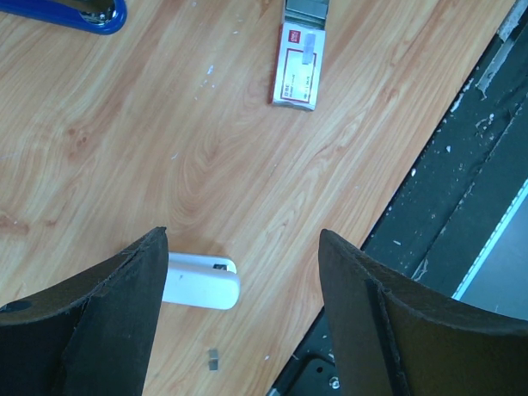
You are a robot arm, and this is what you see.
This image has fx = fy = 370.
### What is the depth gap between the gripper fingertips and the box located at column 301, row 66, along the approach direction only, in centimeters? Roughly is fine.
about 20 cm

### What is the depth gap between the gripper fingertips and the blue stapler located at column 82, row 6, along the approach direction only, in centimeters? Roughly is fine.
about 17 cm

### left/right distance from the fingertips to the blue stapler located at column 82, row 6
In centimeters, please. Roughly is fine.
left: 11 cm

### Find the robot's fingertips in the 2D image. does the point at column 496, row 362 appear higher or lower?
lower

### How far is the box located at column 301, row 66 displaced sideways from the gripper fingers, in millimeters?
right: 48 mm

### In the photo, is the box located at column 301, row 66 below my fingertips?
no

